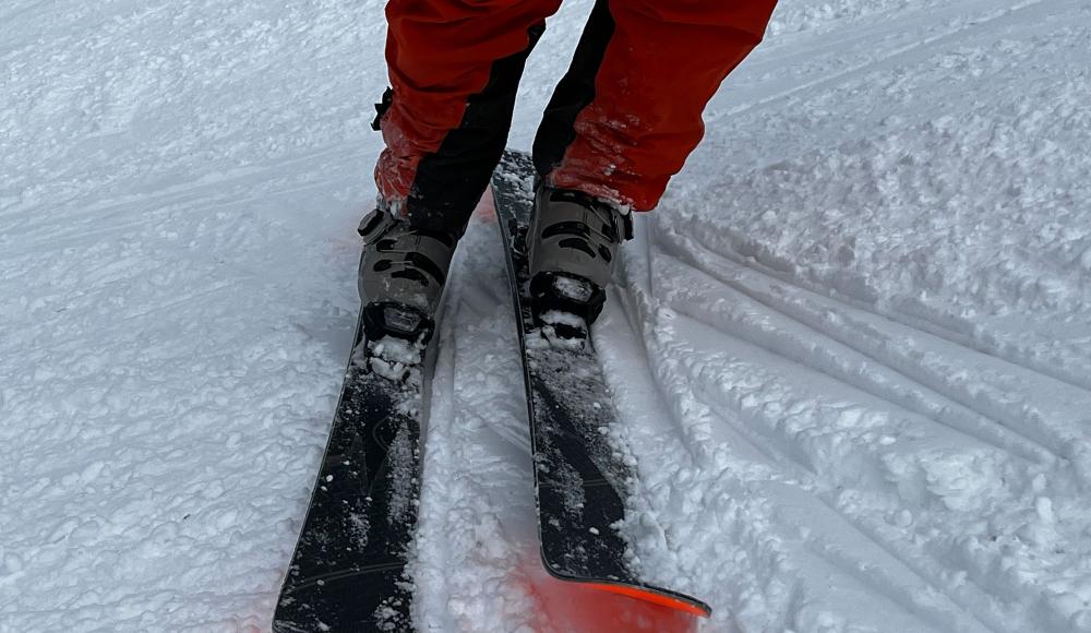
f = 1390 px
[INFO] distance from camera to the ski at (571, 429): 2.1 metres
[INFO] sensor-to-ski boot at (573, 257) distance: 2.3 metres
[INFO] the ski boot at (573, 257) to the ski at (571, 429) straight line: 0.4 metres
